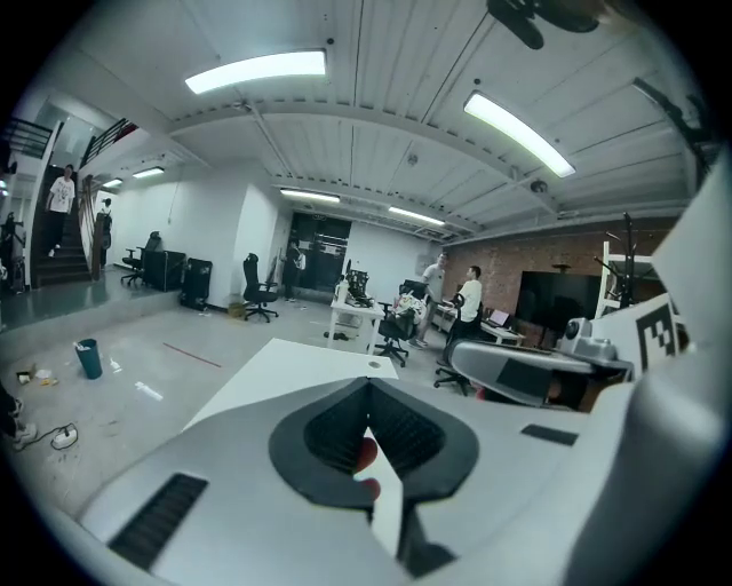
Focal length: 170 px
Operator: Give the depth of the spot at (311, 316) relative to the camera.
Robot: 3.70 m.
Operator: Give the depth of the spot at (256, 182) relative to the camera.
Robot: 2.74 m.
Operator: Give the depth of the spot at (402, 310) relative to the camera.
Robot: 2.34 m.
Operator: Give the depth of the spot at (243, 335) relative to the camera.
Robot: 2.20 m.
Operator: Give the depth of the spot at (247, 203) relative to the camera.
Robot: 2.68 m.
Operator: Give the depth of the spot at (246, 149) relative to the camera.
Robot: 2.15 m.
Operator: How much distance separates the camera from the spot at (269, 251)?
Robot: 3.96 m.
